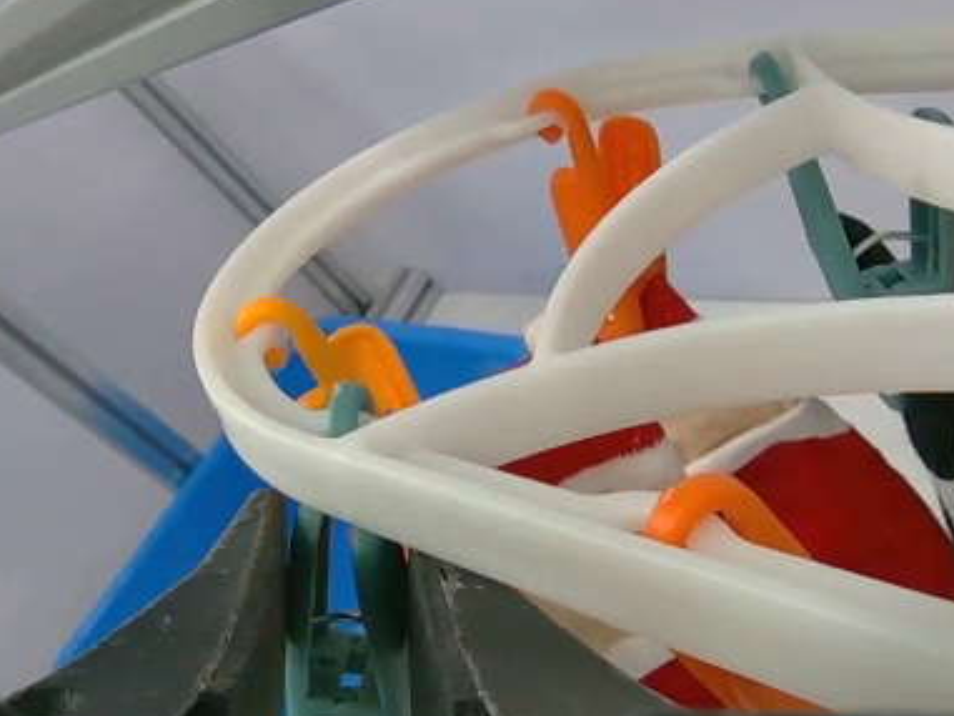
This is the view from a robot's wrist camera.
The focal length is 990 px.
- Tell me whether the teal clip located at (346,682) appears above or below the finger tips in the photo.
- Below
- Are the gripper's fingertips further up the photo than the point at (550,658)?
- Yes
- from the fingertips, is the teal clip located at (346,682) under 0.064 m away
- Yes
